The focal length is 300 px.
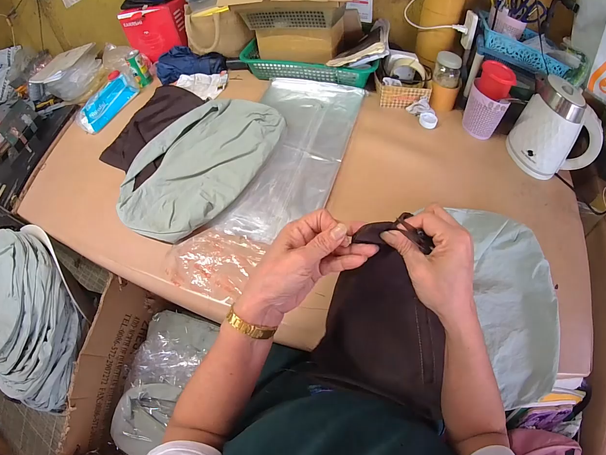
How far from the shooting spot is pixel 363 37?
68.5 centimetres

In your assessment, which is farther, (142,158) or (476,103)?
(142,158)

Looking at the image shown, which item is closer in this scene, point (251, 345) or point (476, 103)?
point (251, 345)

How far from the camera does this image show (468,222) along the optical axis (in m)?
0.47

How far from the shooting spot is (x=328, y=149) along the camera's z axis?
57.7 centimetres

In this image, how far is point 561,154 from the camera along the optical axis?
45.0 cm

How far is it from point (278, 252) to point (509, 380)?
0.43 metres

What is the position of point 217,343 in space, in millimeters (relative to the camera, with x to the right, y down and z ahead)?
(-90, 121, 287)

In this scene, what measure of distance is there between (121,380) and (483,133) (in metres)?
1.18

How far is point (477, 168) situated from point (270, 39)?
56.9 centimetres

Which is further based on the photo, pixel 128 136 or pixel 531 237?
pixel 128 136

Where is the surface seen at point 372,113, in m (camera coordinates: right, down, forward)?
(0.156, -0.253, 0.621)

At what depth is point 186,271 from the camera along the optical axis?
0.47m

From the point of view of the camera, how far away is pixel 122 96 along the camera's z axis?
722 millimetres

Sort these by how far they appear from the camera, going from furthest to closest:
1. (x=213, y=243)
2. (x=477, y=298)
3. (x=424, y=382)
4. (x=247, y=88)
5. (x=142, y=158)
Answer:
1. (x=247, y=88)
2. (x=142, y=158)
3. (x=213, y=243)
4. (x=477, y=298)
5. (x=424, y=382)

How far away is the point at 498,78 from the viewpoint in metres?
0.46

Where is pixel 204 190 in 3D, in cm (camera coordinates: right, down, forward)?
(-18.4, -6.9, 53.3)

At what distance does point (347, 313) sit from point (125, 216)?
0.45 m

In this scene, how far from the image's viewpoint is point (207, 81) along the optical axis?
28.91 inches

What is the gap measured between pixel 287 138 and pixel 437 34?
447mm

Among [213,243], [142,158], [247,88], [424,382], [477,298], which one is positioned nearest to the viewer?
[424,382]

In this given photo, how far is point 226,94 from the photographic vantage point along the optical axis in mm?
694

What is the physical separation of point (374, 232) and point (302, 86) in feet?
1.77
